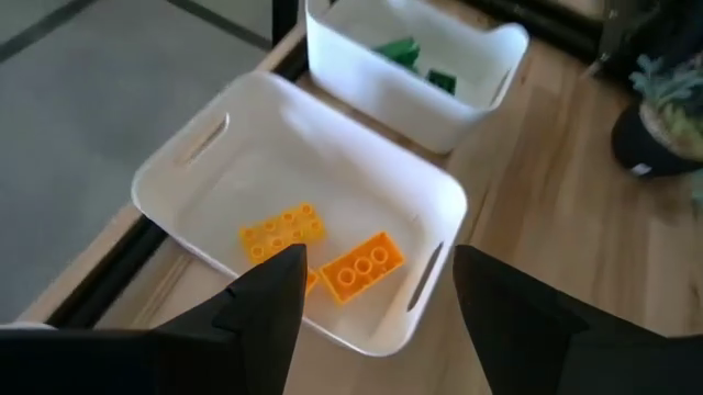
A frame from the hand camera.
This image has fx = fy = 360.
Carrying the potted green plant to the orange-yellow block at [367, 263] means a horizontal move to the left in the frame.
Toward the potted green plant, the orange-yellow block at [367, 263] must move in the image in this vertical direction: up.
